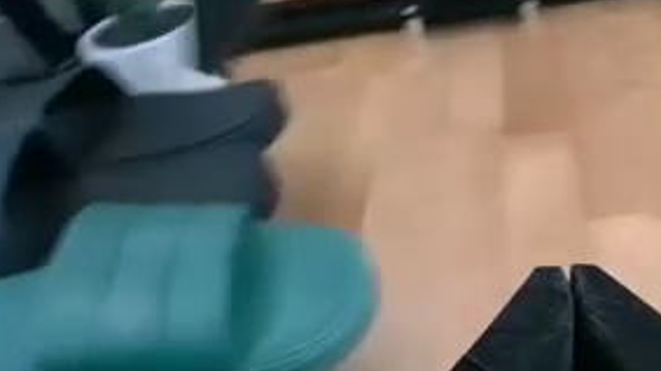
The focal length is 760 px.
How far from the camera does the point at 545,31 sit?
2.134 ft

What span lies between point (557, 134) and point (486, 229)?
0.110 meters

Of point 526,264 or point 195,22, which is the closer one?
point 195,22

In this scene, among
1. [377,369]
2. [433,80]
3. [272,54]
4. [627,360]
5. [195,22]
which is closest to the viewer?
[627,360]

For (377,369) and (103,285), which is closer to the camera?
(103,285)

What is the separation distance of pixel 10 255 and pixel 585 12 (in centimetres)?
49.4

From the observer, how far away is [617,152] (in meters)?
0.484

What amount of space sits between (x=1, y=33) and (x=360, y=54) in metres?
3.141

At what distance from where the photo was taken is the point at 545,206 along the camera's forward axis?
1.516 ft

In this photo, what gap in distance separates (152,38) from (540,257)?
394 mm

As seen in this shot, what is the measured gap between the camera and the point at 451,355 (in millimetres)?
391

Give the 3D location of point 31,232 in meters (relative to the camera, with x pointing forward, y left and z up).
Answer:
(0.442, 0.153, -0.024)

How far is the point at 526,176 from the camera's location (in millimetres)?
492

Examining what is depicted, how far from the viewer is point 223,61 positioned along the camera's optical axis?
213 mm

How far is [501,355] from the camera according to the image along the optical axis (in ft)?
0.245

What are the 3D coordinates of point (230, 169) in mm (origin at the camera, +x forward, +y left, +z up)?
(451, 53, 9)

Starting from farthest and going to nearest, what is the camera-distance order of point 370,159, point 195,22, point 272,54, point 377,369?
point 272,54 → point 370,159 → point 377,369 → point 195,22

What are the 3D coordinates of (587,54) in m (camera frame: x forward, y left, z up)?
(0.600, -0.213, 0.109)

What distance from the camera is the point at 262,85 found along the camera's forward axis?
52.1 centimetres

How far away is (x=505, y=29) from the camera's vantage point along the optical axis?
0.673 m

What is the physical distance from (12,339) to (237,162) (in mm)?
143

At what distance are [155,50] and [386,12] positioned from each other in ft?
0.719
